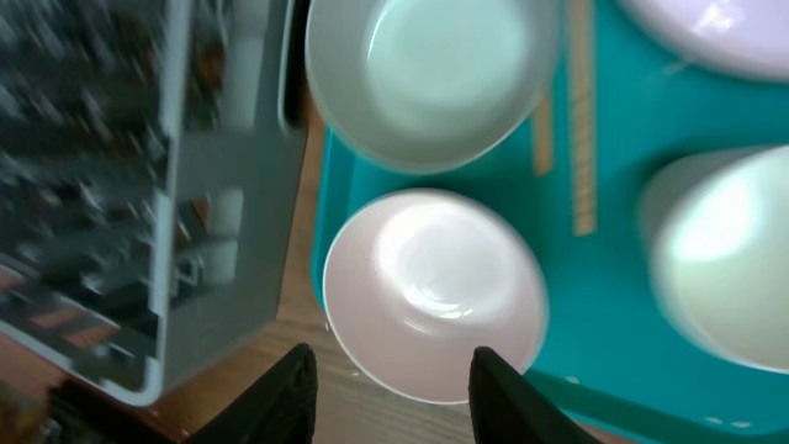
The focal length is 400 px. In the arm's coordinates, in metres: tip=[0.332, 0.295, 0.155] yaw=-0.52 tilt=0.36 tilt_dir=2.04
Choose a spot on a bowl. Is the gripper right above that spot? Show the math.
Bowl: pixel (434, 287)
Where the gripper would land: (469, 223)
Gap right in the image ≈ -0.021 m
Gap up in the image ≈ -0.046 m
Image right, in the arm's axes = (cos(yaw), sin(yaw)) = (cos(-0.52), sin(-0.52)) = (0.868, -0.497)
Image up, in the arm's axes = (-sin(yaw), cos(yaw)) = (0.497, 0.868)
Move = gap right × image right + gap up × image up = -0.021 × (0.868, -0.497) + (-0.046) × (0.497, 0.868) = (-0.041, -0.029) m
Target = tip + move = (0.332, 0.295) + (-0.041, -0.029) = (0.291, 0.266) m
Length of the move = √((-0.041)² + (-0.029)²) = 0.050 m
Lined up (within 0.02 m)? 0.050 ≥ 0.02, so no
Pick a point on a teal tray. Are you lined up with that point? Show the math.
Teal tray: pixel (658, 392)
Where the gripper would land: (469, 223)
Gap right in the image ≈ 0.112 m
Gap up in the image ≈ -0.094 m
Image right, in the arm's axes = (cos(yaw), sin(yaw)) = (cos(-0.52), sin(-0.52)) = (0.868, -0.497)
Image up, in the arm's axes = (-sin(yaw), cos(yaw)) = (0.497, 0.868)
Move = gap right × image right + gap up × image up = 0.112 × (0.868, -0.497) + (-0.094) × (0.497, 0.868) = (0.050, -0.137) m
Target = tip + move = (0.332, 0.295) + (0.050, -0.137) = (0.382, 0.158) m
Length of the move = √(0.050² + (-0.137)²) = 0.146 m
Lined up (within 0.02 m)? 0.146 ≥ 0.02, so no
